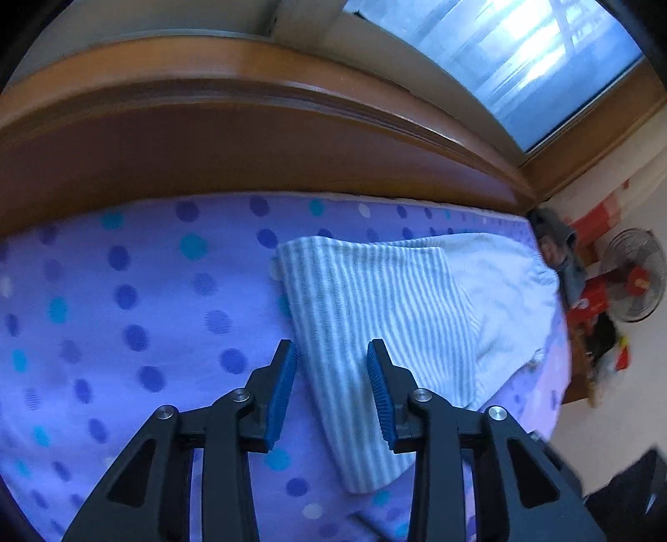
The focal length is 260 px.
If you measured straight from the spot at pixel (441,131) to the spot at pixel (445,128) with a ruler, what would you get? A rough figure will do. 0.03 m
closest to cam between the spot at pixel (187,447) and the spot at pixel (499,125)? The spot at pixel (187,447) is nearer.
Identify whichever of the spot at pixel (441,131) and the spot at pixel (221,366) lies farther from the camera. It's the spot at pixel (441,131).
I'm trying to figure out if the spot at pixel (445,128) or the spot at pixel (217,171) is closer to the camera. Which? The spot at pixel (217,171), I think.
Let me know the depth of the spot at pixel (422,145). A rough figure will do. Estimated at 0.20 m.
